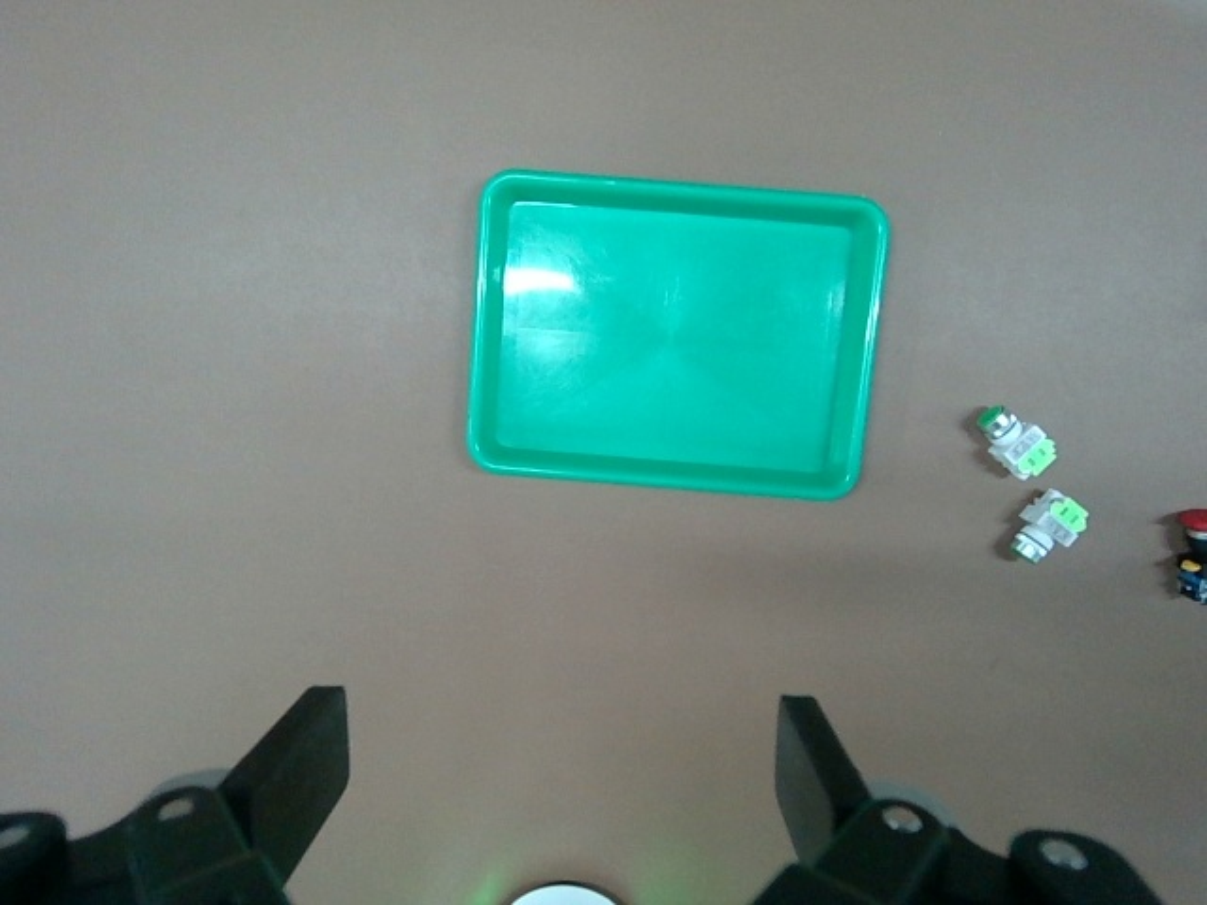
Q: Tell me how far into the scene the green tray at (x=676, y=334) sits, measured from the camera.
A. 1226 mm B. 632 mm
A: B
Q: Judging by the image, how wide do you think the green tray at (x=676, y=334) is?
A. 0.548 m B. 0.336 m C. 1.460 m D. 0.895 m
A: B
